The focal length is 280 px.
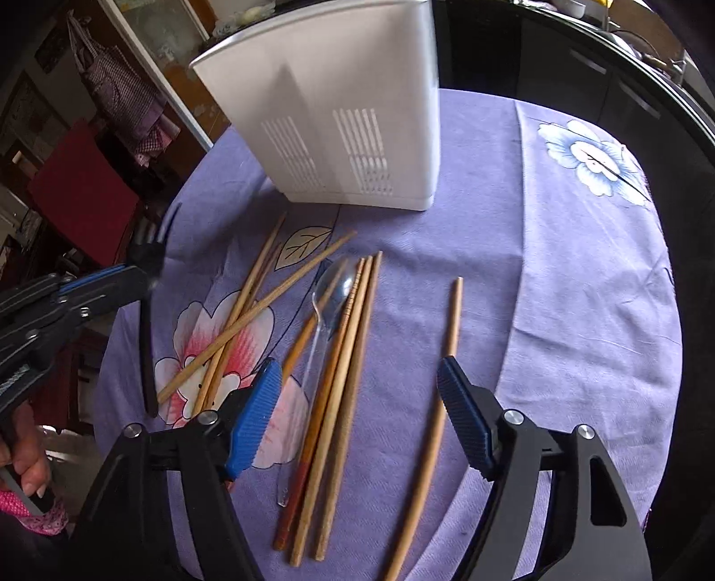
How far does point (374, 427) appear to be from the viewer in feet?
0.536

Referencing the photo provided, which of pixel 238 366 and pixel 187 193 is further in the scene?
pixel 187 193

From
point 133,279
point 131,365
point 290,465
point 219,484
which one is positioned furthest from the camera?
point 131,365

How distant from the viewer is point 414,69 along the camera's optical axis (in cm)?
9.5

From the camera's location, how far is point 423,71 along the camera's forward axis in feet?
0.324

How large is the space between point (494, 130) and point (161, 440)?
348 mm

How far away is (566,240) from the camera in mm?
170

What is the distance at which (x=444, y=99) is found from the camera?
262mm

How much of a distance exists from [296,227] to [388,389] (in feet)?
0.510

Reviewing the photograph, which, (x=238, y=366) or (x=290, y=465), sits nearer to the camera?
(x=290, y=465)

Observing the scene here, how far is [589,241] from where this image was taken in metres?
0.164

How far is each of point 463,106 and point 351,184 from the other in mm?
199

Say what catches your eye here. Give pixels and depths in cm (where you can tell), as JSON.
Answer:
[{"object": "holder", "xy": [340, 108], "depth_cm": 12.7}, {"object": "clear plastic spoon", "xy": [330, 291]}, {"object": "lone chopstick", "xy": [452, 321], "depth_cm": 17.4}, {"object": "fork", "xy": [146, 340]}, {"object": "purple flowered cloth", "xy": [558, 277], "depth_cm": 16.3}]

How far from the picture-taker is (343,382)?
0.579 ft

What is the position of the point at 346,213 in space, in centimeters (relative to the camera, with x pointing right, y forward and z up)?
(-0.8, 22.7, 6.9)

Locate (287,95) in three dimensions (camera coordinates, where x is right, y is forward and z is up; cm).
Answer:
(-3.9, 12.3, 11.3)

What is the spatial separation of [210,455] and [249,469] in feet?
0.467

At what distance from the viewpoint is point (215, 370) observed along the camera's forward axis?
205 mm
